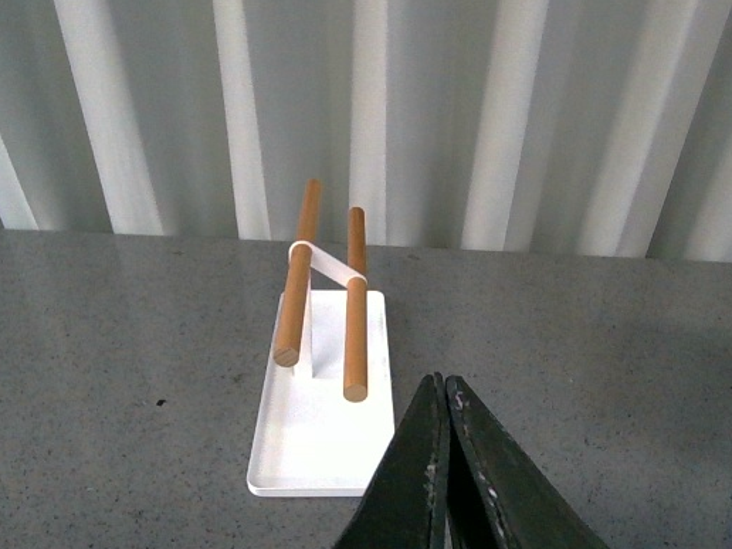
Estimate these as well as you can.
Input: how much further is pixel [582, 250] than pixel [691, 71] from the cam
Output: 6.3 inches.
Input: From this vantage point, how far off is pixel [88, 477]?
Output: 16.0 inches.
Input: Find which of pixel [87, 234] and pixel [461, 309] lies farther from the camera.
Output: Pixel [87, 234].
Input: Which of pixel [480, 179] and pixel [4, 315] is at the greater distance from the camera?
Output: Pixel [480, 179].
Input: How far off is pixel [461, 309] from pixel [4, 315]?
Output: 18.2 inches.
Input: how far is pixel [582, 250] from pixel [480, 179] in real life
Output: 7.3 inches.
